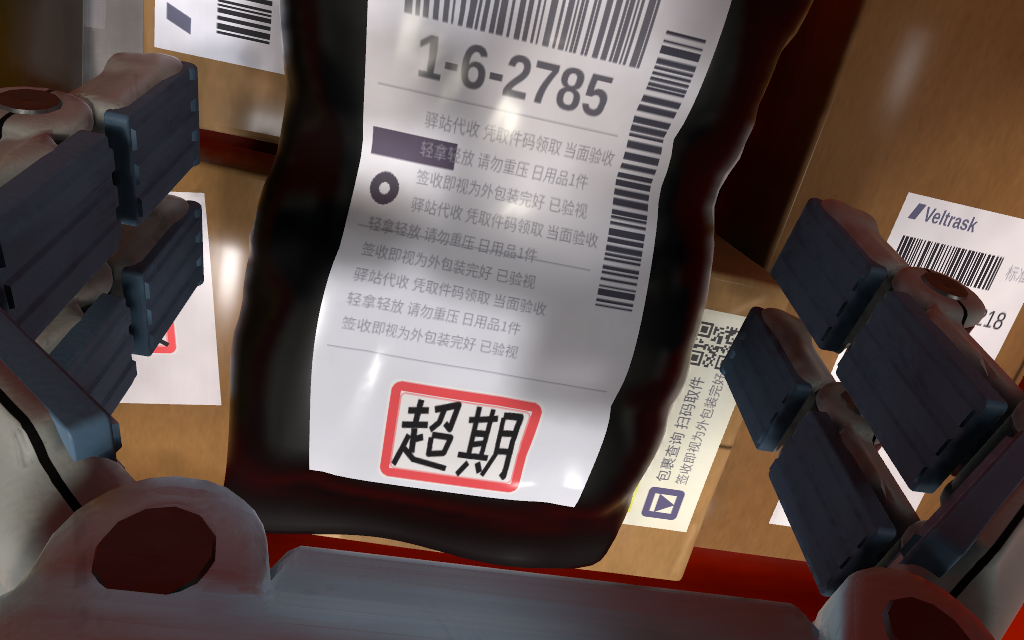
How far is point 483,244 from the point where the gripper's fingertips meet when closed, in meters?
0.004

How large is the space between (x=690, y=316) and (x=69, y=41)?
185mm

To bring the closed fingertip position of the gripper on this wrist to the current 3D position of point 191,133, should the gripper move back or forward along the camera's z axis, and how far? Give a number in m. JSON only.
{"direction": "back", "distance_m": 0.021}

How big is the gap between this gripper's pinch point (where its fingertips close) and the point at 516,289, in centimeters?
1.2

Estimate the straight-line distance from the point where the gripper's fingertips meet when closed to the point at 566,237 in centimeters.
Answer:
1.5

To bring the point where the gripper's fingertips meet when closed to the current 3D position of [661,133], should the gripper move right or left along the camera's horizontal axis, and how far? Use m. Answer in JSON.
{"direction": "right", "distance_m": 0.034}

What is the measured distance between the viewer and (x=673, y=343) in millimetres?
164

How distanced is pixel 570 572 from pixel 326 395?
19.5 cm

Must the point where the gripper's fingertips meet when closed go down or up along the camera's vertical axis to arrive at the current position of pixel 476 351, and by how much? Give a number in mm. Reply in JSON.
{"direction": "down", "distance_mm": 25}

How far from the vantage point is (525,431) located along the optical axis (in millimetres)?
166

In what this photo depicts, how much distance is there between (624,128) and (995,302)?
0.176 meters

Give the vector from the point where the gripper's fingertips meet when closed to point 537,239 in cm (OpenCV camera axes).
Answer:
(0.8, 0.0, 0.2)

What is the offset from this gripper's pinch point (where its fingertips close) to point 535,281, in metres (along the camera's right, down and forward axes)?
(0.008, 0.009, 0.005)

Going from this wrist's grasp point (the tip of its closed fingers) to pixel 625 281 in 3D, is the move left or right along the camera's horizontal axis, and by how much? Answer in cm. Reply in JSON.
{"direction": "right", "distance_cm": 2.8}

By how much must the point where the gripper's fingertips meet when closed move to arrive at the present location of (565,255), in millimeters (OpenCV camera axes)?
(15, 3, 3)

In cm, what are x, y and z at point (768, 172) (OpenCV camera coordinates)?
(8.7, -5.0, 23.8)

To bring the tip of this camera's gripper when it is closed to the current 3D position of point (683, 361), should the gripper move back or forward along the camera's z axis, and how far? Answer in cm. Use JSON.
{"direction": "forward", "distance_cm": 2.3}

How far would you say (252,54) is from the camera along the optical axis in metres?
0.164

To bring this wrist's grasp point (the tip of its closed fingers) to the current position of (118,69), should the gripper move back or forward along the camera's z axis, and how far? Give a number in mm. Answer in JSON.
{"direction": "back", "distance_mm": 34}

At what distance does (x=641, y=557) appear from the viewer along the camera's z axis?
22.7cm
